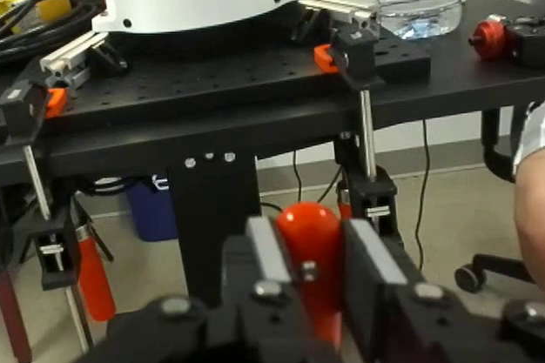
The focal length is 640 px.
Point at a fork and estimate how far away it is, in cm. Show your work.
Position in the image: (312, 228)
Edge pixels: (301, 202), (341, 317)
Size in pixels = √((341 − 301)² + (317 − 202)²) = 122 px
Real size ≈ 3.3 cm
Depth = focal length × real size ÷ size in pixels = 640 × 3.3 ÷ 122 = 17.3 cm
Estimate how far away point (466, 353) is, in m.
0.102
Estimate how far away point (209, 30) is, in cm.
48.5
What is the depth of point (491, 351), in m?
0.104
